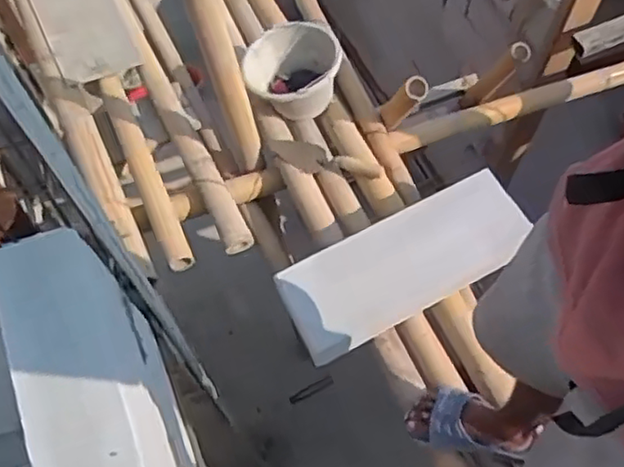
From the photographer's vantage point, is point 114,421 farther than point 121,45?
No

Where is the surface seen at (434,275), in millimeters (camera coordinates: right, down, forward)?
(260, 88, 1291)

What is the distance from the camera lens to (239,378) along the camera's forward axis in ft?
9.149

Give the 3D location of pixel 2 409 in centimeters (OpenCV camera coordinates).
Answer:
(-53.4, 30.3, 115.7)

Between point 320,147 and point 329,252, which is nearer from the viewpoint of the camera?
point 329,252

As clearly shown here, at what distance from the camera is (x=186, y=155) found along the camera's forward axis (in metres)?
1.548

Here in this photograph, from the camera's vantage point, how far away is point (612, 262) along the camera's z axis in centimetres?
49.1

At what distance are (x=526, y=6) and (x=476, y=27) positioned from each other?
31.8 centimetres

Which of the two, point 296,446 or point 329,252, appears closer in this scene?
point 329,252

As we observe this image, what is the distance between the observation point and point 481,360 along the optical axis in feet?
4.158

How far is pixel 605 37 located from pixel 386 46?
40.35 inches

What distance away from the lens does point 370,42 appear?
8.232 feet

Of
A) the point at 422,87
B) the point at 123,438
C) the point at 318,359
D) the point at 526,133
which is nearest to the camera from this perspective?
the point at 123,438

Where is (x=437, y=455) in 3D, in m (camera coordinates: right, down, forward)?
(0.245, 0.427, 1.204)

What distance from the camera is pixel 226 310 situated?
2.873 m

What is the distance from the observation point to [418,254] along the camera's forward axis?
1302 millimetres

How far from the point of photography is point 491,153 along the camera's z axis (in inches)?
96.23

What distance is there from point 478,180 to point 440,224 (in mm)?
136

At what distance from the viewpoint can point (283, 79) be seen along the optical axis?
160.1cm

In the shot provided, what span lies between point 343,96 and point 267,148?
286 millimetres

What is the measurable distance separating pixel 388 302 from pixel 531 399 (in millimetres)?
352

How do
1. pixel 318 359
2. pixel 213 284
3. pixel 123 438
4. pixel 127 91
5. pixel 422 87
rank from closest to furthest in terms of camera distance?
pixel 123 438
pixel 318 359
pixel 422 87
pixel 127 91
pixel 213 284

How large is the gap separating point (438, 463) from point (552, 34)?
1342 millimetres
